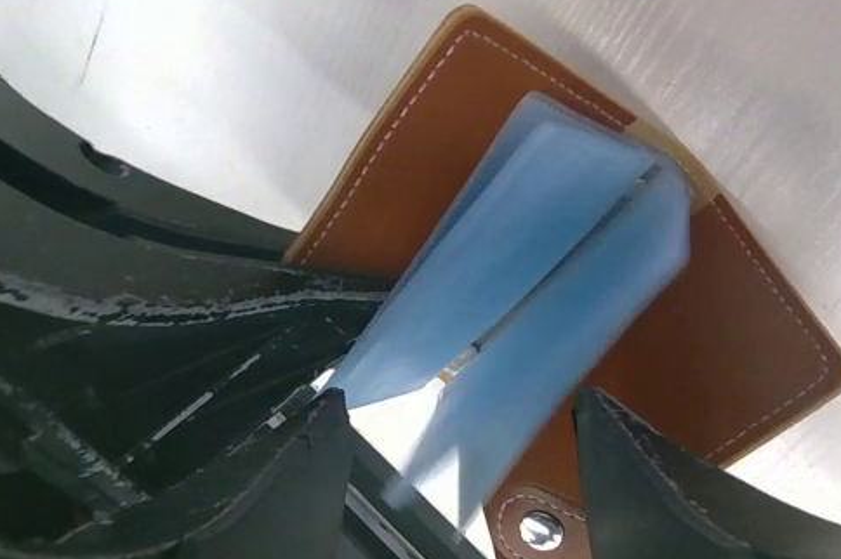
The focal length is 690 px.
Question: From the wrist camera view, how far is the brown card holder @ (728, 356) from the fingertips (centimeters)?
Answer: Roughly 6.4 centimeters.

